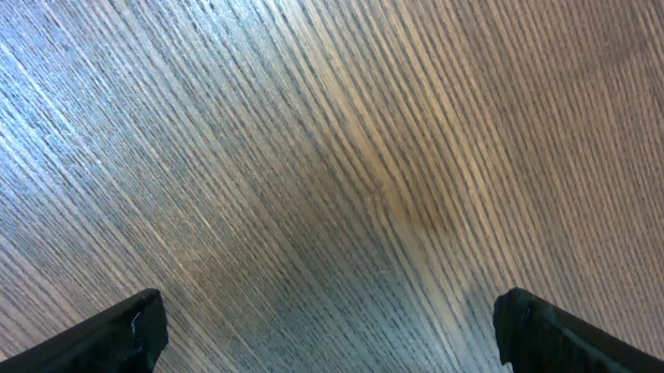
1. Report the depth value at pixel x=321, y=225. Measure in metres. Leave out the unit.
0.112
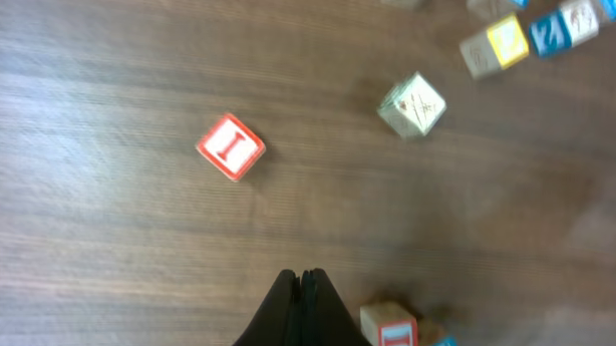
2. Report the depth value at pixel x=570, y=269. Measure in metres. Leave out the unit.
0.292
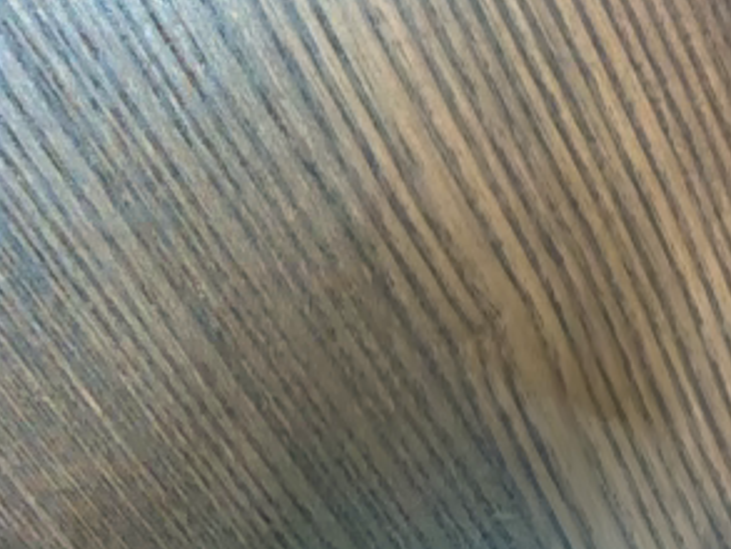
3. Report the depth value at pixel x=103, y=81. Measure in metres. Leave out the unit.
0.101
